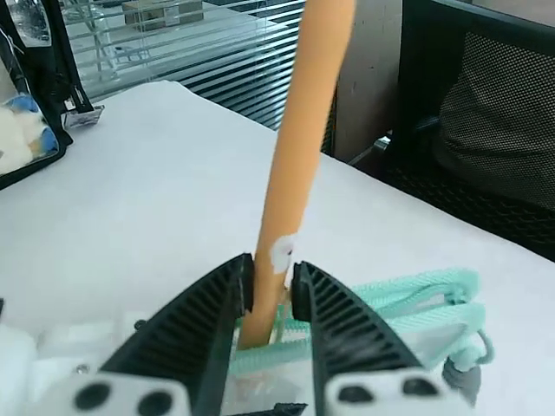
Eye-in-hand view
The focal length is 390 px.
Question: Need the farther of pixel (x=526, y=45) and pixel (x=486, y=386) from the camera. Answer in JSON.
Answer: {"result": "pixel (x=526, y=45)"}

Question: Quick one: depth of pixel (x=111, y=249)? Answer in centimeters. Answer in JSON.
Answer: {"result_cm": 43.5}

Question: Hey, which is nearer the camera, pixel (x=212, y=228) or pixel (x=385, y=114)? Answer in JSON.
Answer: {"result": "pixel (x=212, y=228)"}

Question: Report the depth value at pixel (x=355, y=282). Answer in centimeters. Answer in JSON.
Answer: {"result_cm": 41.7}

Question: At what distance from the camera does pixel (x=393, y=40) appear? Answer in centimeters. Answer in JSON.
Answer: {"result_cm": 126.2}

